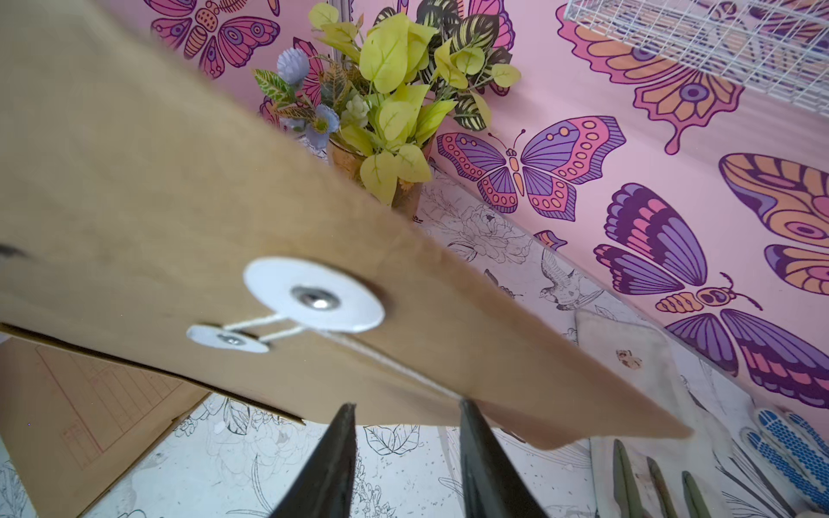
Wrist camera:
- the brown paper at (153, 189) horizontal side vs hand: left
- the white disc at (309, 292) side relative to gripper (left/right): left
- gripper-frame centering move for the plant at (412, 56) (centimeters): right 0.3; up 13.0
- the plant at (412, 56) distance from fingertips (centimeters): 37.8
